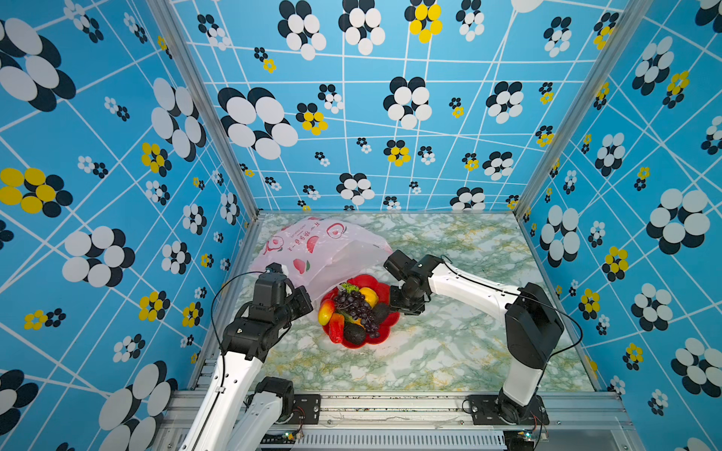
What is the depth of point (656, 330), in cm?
67.2
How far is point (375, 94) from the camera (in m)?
0.89
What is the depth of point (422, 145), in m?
1.04
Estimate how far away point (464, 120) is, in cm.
95.5
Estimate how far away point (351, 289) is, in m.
0.91
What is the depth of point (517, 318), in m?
0.46
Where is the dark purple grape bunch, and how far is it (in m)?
(353, 302), 0.849 m
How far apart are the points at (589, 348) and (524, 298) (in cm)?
60.1
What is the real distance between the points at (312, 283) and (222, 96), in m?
0.66
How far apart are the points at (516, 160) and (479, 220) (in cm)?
27.4
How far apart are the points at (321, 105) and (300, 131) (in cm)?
12.5
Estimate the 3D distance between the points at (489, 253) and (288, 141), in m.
0.88
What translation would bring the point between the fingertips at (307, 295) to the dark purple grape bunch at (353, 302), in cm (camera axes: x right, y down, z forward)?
12.2, 3.8, 8.1
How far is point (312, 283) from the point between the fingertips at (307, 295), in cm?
10.6
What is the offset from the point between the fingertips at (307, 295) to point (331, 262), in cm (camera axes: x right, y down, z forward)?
4.9, -7.9, 12.6
